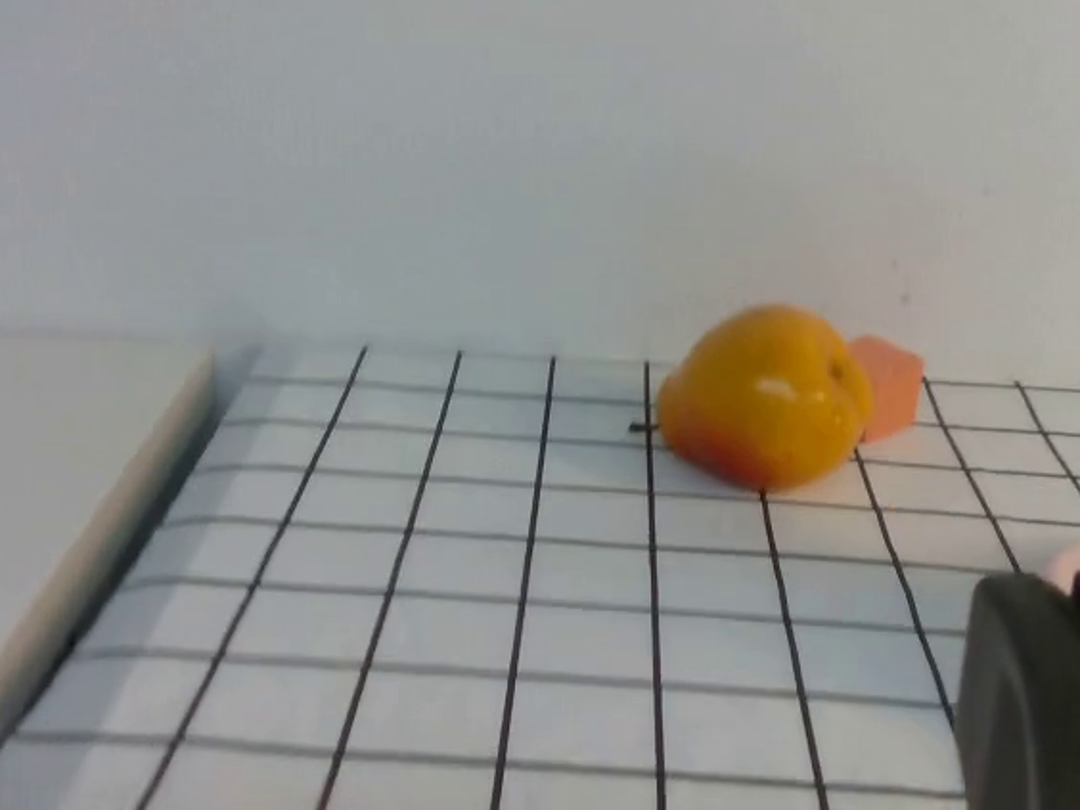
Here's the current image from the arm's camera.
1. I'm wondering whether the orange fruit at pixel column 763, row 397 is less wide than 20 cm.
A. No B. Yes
B
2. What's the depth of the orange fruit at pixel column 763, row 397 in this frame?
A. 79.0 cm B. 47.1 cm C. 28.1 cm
B
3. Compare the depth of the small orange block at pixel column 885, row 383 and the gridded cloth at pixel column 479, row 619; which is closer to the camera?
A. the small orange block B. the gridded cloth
B
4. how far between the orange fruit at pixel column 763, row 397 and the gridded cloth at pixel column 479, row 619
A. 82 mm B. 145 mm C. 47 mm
B
